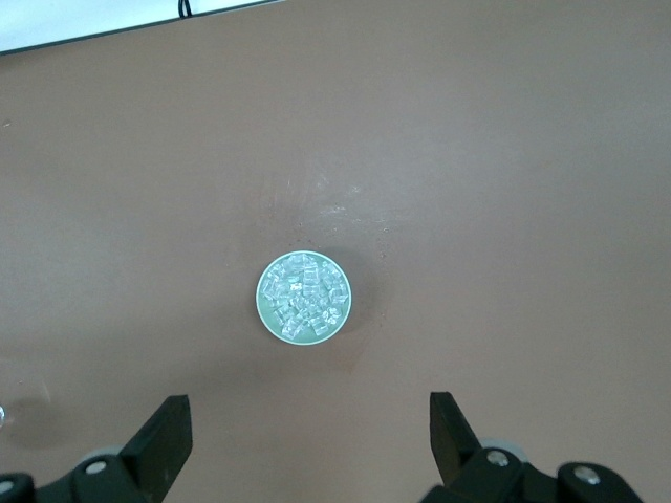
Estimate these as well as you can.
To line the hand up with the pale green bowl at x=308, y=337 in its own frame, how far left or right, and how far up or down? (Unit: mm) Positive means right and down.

[-27, 110]

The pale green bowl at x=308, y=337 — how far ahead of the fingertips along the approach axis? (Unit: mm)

408

